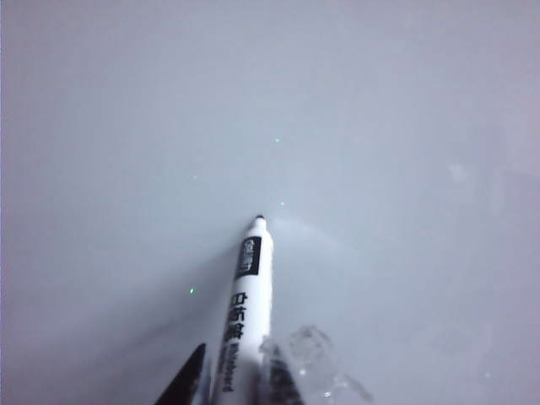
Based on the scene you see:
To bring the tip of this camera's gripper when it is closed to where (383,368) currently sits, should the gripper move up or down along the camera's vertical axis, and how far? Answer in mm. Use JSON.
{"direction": "down", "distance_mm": 40}

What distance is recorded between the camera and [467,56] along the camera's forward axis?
16.0 centimetres

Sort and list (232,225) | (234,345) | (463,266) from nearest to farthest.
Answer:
(234,345) → (463,266) → (232,225)

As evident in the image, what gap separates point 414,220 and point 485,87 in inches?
2.43

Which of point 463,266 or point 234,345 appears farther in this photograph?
point 463,266

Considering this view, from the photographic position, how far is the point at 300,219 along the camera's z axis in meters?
0.186

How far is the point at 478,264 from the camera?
0.531ft

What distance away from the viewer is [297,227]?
187 millimetres

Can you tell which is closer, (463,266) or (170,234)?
(463,266)

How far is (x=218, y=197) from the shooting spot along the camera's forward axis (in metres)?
0.198

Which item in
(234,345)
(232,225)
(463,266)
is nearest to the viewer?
(234,345)

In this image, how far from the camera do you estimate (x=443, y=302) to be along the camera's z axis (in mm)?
167

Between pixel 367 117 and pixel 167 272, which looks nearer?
pixel 367 117

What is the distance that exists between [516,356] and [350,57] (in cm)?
14.5

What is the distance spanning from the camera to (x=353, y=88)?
0.573ft

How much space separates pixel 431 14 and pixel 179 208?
14.9cm

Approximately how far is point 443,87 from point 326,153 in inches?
2.23

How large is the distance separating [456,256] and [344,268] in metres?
0.048

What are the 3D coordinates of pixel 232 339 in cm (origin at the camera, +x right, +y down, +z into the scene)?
(-1.2, 3.8, 10.6)

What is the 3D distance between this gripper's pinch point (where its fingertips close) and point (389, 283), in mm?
100

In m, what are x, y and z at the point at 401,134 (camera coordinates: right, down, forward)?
(0.056, -0.029, 0.170)

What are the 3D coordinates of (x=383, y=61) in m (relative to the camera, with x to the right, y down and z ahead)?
(0.048, -0.062, 0.170)

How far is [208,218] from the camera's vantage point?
20.0 centimetres

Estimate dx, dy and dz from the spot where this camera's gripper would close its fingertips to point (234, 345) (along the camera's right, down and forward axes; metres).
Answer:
(-0.002, 0.002, 0.007)

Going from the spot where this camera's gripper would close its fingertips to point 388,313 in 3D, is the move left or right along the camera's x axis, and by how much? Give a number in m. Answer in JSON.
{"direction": "right", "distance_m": 0.061}

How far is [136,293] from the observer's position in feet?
0.692

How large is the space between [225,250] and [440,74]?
0.424 feet
